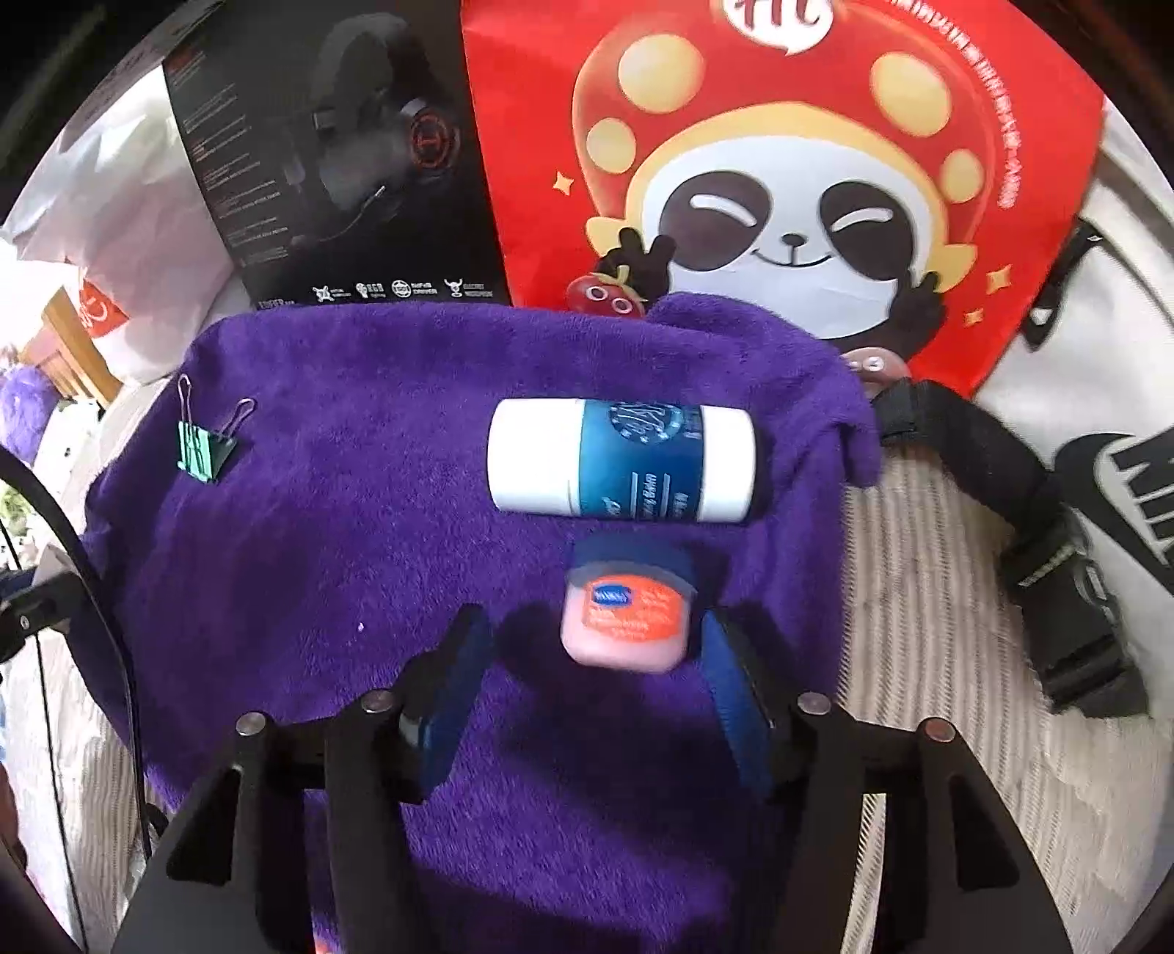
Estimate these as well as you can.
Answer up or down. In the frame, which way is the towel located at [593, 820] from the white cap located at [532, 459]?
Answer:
Down.
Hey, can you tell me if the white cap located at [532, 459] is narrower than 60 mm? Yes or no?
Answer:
Yes.
